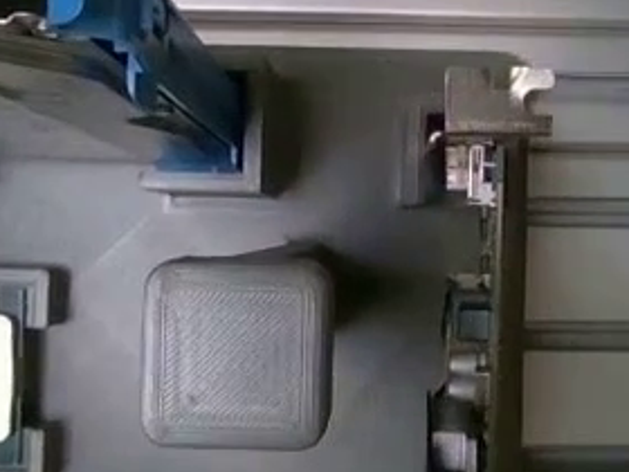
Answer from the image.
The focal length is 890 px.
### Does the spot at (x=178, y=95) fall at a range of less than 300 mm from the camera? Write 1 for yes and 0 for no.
1

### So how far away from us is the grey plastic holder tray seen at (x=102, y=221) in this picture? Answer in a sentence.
The distance from the camera to the grey plastic holder tray seen at (x=102, y=221) comes out to 282 mm.

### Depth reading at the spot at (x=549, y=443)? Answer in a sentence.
Along the camera's viewing axis, the spot at (x=549, y=443) is 281 mm out.

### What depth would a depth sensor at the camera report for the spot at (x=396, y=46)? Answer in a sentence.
The distance from the camera to the spot at (x=396, y=46) comes out to 282 mm.

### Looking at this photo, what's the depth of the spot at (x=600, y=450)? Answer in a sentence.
The picture puts the spot at (x=600, y=450) at a depth of 280 mm.

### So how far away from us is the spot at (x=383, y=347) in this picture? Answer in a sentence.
The estimated depth of the spot at (x=383, y=347) from the camera is 279 mm.

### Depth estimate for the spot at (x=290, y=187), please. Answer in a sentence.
From the look of it, the spot at (x=290, y=187) is 280 mm from the camera.

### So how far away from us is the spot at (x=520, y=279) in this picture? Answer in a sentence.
The camera sees the spot at (x=520, y=279) at a depth of 277 mm.

